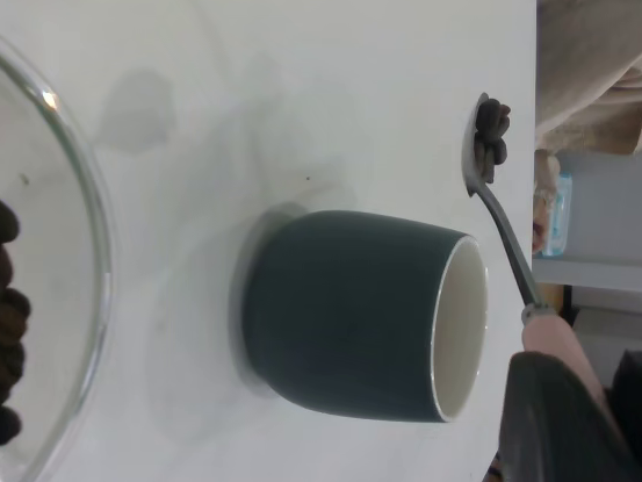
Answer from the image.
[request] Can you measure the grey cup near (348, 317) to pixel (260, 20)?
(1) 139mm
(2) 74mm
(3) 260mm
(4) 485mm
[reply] (1) 139mm
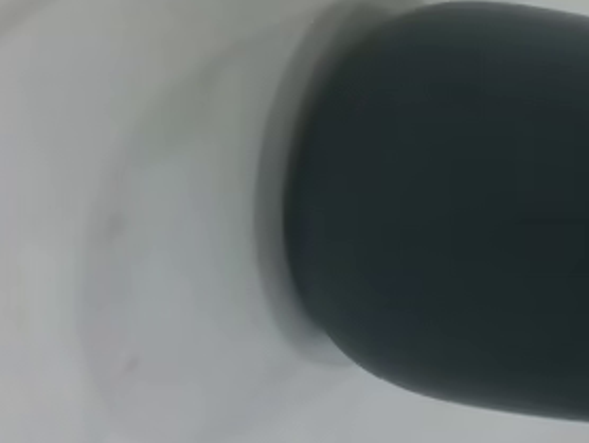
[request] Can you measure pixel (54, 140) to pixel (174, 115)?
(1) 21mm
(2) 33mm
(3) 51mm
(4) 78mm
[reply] (2) 33mm
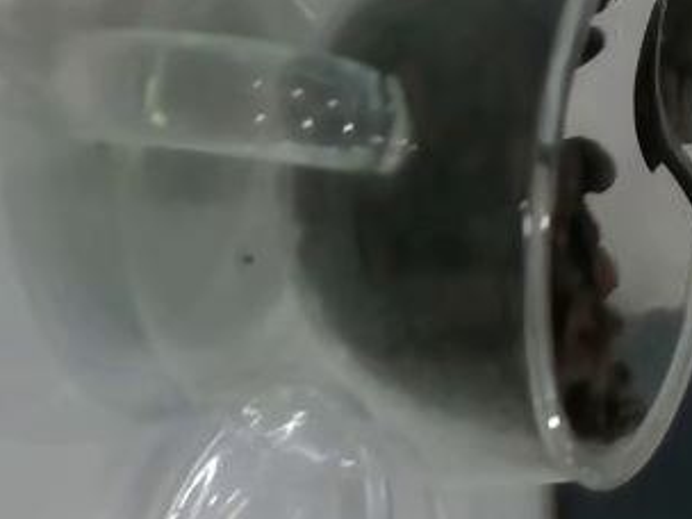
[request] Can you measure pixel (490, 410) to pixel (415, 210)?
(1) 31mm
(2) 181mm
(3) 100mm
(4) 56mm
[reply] (1) 31mm
